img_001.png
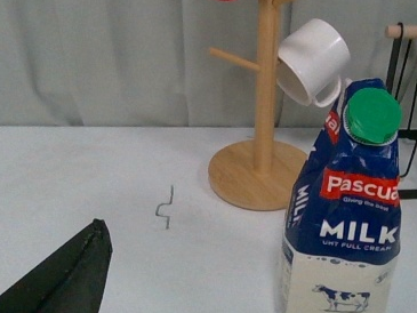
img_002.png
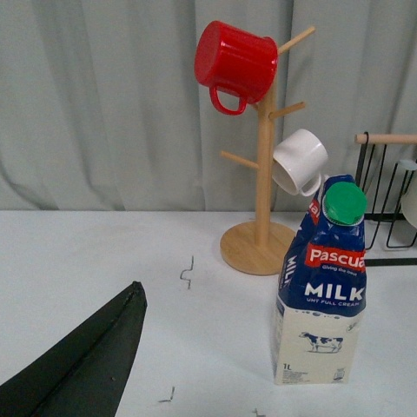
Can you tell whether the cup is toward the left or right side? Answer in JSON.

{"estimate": "right"}

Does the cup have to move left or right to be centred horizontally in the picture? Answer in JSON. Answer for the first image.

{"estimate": "left"}

